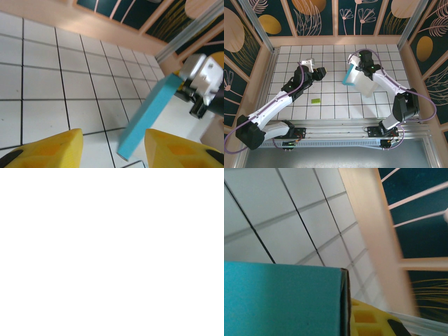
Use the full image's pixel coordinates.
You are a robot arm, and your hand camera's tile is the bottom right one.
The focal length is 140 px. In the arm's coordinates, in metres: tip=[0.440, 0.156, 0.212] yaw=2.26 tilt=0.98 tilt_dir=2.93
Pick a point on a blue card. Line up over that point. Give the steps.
Blue card: pixel (280, 301)
Going straight down, the gripper lands at: (246, 282)
Offset right in the image ≈ -0.050 m (measured in the arm's xy plane; from this camera angle, the point appears right of the landing spot)
Offset up in the image ≈ 0.015 m (measured in the arm's xy plane; from this camera angle, the point appears below the landing spot)
Image right, in the arm's axes = (cos(yaw), sin(yaw)) = (cos(2.26), sin(2.26)) = (-0.636, 0.772)
Image up, in the arm's axes = (-sin(yaw), cos(yaw)) = (-0.772, -0.636)
Move = offset right × image right + offset up × image up = -0.050 × (-0.636, 0.772) + 0.015 × (-0.772, -0.636) = (0.020, -0.048) m
New position = tip + move = (0.440, 0.156) + (0.020, -0.048) = (0.460, 0.108) m
Distance to move = √(0.020² + (-0.048)²) = 0.052 m
Lined up before the move (within 0.02 m)? 0.052 ≥ 0.02, so no
